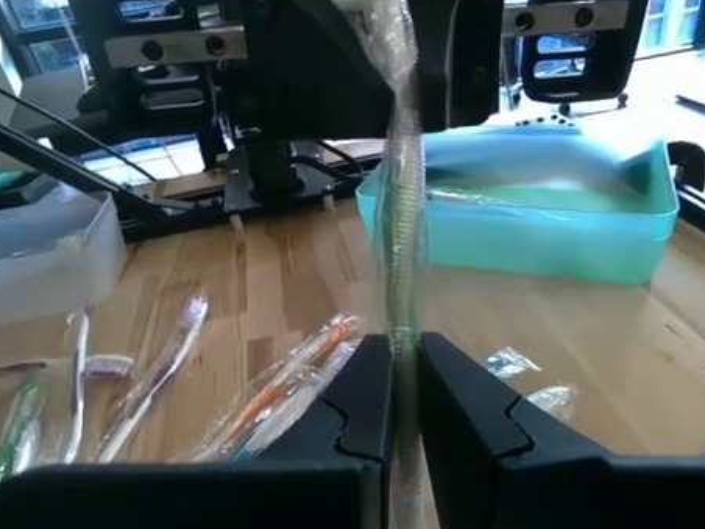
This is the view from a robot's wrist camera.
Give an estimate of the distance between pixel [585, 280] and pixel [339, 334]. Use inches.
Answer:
8.0 inches
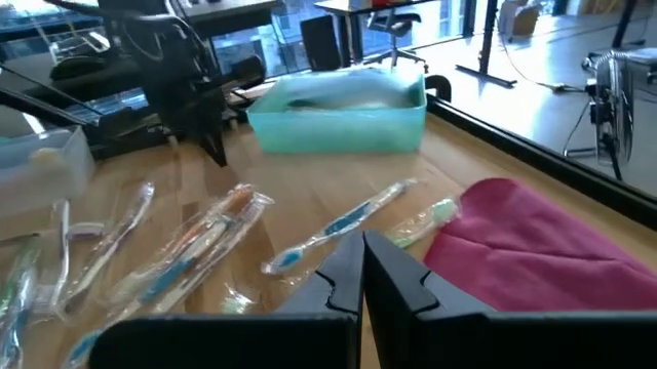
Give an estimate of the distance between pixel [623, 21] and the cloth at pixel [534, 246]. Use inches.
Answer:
148.6 inches
